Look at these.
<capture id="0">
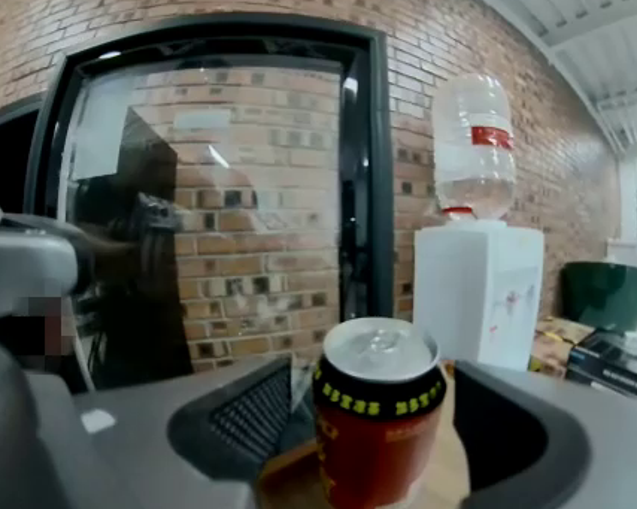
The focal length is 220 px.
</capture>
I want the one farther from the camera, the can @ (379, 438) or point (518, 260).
Point (518, 260).
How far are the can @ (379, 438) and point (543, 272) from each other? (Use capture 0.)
1.632 meters.
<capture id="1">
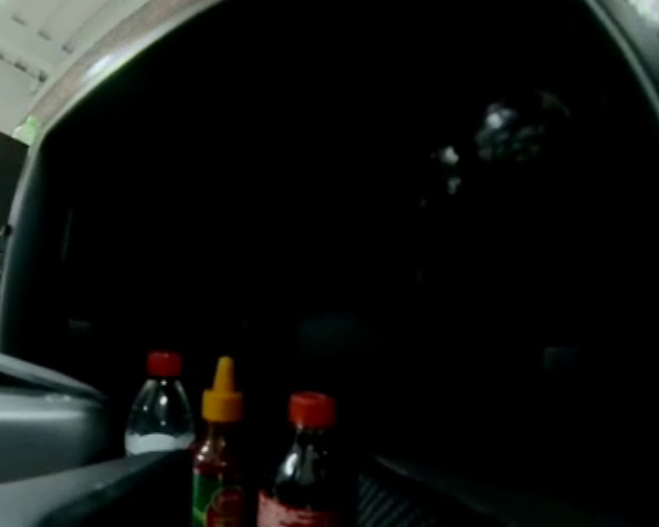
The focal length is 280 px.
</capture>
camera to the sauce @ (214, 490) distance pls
0.142 meters.
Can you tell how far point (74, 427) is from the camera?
0.056 meters.
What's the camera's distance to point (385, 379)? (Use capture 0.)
0.073 meters.
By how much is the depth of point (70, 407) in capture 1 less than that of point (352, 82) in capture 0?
0.127 meters.
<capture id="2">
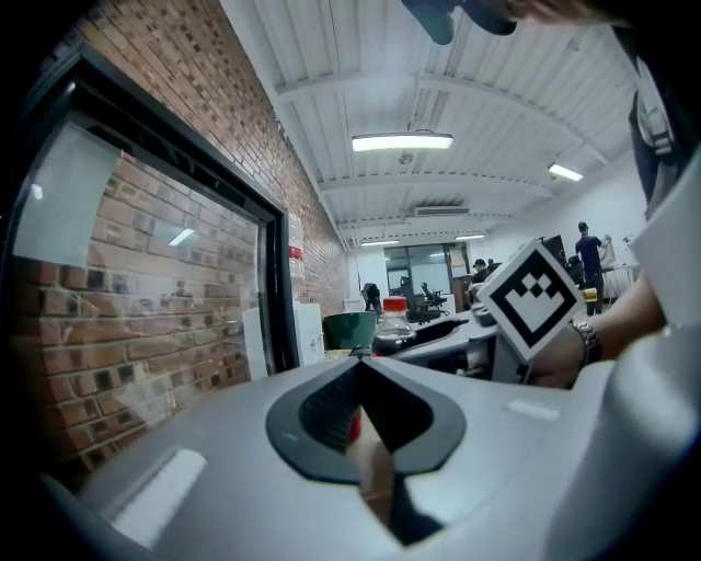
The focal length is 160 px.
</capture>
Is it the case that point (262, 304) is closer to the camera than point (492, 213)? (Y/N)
Y.
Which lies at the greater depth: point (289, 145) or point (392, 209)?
Point (392, 209).
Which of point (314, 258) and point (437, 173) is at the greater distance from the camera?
Point (437, 173).
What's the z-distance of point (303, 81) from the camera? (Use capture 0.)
0.197 meters.
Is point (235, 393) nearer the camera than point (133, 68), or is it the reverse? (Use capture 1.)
Point (133, 68).
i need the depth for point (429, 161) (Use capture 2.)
2.297 meters.
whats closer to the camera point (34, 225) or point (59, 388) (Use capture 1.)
Point (59, 388).
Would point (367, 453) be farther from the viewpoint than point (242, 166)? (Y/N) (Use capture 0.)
N.
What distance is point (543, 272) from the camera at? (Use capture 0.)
0.965 meters.
